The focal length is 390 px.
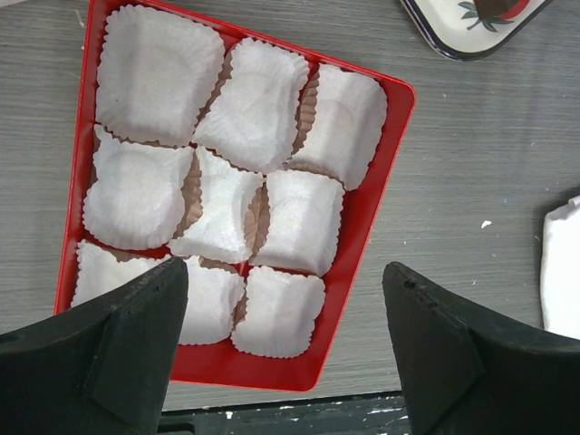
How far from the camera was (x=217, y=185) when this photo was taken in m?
0.288

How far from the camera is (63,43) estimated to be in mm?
259

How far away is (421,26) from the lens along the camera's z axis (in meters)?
0.283

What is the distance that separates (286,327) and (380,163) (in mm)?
168

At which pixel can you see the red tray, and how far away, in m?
[269, 370], 0.329 m

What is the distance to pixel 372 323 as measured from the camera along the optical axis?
0.383 m

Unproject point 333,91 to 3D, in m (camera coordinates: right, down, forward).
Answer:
(0.033, -0.095, 0.297)

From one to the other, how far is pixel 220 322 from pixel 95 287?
0.335 feet

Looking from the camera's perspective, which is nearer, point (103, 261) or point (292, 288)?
point (103, 261)

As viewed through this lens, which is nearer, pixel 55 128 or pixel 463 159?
pixel 55 128

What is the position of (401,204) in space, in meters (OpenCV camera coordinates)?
(0.099, -0.012, 0.346)

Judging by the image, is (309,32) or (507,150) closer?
(309,32)

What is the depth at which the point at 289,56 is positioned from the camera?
276 mm

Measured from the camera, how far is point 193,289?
314 mm

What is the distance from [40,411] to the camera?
0.205 feet

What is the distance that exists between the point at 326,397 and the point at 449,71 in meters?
0.331

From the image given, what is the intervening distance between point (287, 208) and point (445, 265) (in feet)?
0.558

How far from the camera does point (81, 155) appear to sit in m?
0.248
